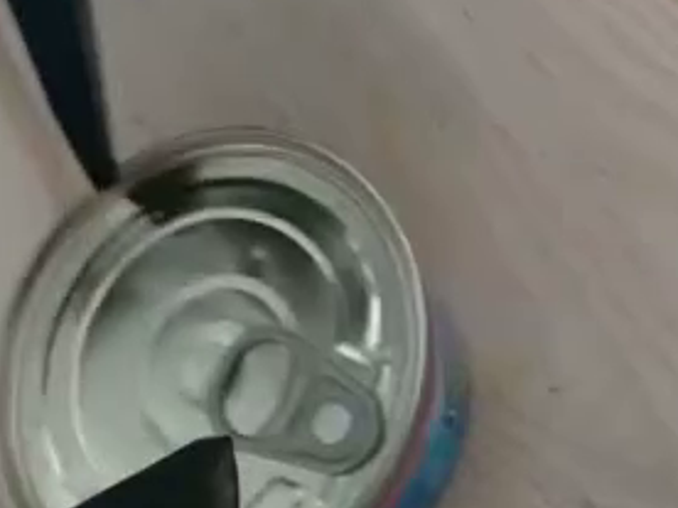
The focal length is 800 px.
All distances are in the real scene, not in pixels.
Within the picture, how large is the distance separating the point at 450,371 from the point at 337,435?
0.044 m

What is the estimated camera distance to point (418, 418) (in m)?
0.120

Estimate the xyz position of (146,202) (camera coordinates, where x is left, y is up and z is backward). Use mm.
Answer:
(34, 9, -146)

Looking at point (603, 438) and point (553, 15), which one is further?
point (553, 15)

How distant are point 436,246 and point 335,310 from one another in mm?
49

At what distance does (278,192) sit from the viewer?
13.6 cm

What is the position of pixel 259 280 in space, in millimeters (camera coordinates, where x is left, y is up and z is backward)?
(13, -5, -137)

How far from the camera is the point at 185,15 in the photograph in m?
0.228

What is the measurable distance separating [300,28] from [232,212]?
0.086 metres

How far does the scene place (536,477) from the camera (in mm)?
147

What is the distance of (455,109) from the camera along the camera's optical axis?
18.3cm

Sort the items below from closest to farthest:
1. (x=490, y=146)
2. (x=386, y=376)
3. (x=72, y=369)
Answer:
(x=386, y=376), (x=72, y=369), (x=490, y=146)

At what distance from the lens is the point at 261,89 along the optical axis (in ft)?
0.683

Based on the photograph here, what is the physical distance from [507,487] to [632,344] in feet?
0.121

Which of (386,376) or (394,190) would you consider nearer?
(386,376)

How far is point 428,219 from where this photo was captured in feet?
0.576

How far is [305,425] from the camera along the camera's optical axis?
127 millimetres

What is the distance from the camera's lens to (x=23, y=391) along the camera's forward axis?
0.477 feet

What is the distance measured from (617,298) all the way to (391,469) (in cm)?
6.3

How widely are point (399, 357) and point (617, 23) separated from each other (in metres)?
0.098

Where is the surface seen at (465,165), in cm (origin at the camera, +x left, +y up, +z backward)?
(-2.9, 1.9, -17.7)

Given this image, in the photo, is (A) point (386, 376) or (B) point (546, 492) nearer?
(A) point (386, 376)

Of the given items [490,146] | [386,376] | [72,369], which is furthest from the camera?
[490,146]
